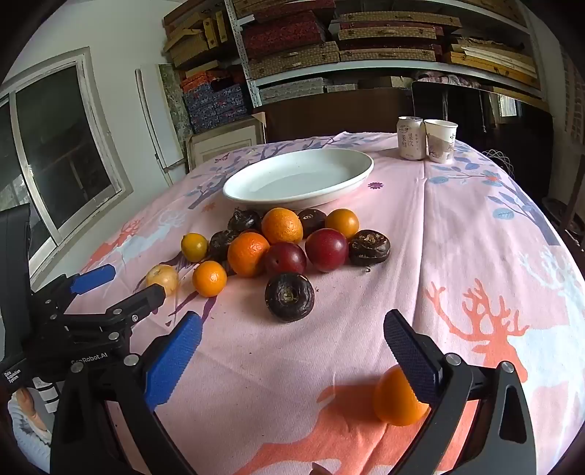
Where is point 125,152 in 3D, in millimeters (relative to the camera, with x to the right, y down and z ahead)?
(-1063, -607, 1026)

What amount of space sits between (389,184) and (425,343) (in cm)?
31.2

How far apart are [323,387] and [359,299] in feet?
0.264

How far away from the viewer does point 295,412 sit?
0.116 m

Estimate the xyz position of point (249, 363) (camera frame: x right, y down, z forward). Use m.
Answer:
(-0.034, 0.086, 0.152)

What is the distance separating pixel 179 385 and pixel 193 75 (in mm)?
1847

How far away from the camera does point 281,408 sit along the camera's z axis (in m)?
0.120

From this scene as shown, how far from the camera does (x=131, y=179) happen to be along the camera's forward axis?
1.110 m

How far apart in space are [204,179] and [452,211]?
58.0 cm

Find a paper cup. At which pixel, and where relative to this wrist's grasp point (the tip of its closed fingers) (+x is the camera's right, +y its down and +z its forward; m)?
(441, 141), offset (0.284, -0.247, 0.204)

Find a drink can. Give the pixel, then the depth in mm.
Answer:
[411, 138], 371 mm

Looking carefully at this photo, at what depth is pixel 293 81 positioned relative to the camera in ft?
3.539

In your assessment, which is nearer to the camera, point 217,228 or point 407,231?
point 407,231

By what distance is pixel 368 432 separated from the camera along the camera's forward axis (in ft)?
0.315

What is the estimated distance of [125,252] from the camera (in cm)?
34.8

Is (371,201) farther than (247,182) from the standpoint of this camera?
No

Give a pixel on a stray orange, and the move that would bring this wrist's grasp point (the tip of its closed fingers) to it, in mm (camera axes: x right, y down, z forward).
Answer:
(397, 396), offset (53, 41, -39)

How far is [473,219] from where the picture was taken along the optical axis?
0.701ft

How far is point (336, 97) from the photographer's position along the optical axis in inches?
39.80
